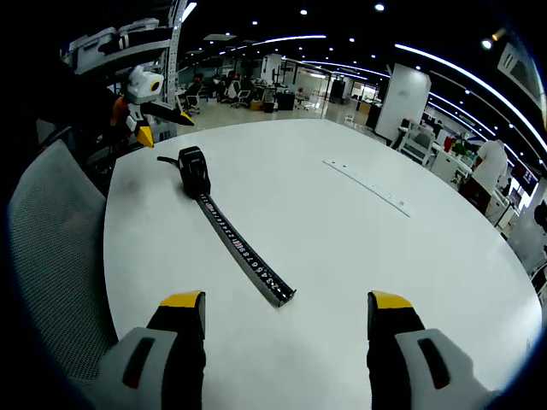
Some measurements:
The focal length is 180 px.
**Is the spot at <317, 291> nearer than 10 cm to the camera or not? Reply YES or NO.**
NO

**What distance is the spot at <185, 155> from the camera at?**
28.9 cm

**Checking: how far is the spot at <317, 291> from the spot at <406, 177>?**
60.5 cm

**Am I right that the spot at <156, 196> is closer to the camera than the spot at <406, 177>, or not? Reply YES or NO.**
YES

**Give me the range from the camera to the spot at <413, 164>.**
72.9 cm

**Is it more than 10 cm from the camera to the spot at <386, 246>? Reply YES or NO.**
YES

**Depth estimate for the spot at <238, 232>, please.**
26.0 cm

